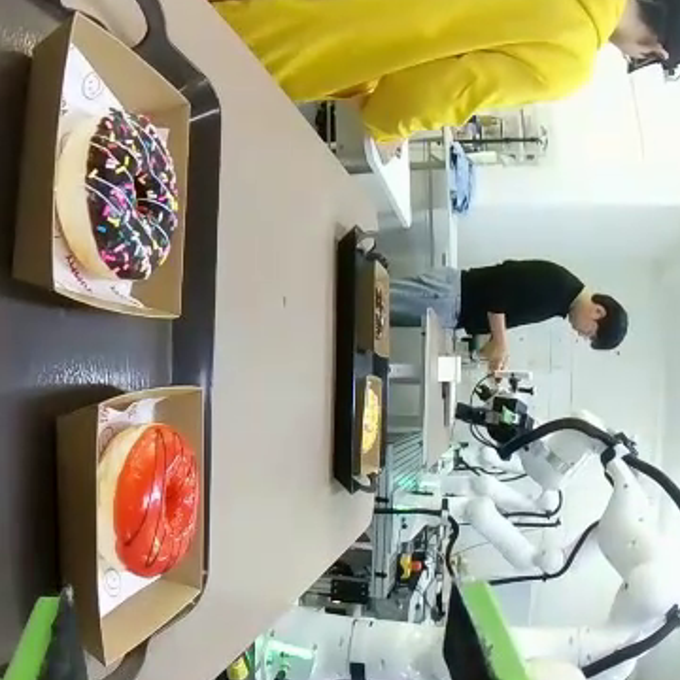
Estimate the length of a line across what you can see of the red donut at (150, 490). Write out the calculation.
Actual size ≈ 8.8 cm
Edges: (149, 425), (149, 575)
Size in the image = 575 - 425 = 150 px
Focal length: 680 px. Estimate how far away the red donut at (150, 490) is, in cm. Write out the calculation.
Depth = focal length * actual size / size in the image = 680 * 8.8 / 150 = 39.9 cm
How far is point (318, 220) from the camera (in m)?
0.854
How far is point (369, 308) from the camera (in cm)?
100.6
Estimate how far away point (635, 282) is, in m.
4.303
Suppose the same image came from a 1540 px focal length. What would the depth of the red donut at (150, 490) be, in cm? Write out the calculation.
Depth = focal length * actual size / size in the image = 1540 * 8.8 / 150 = 90.3 cm
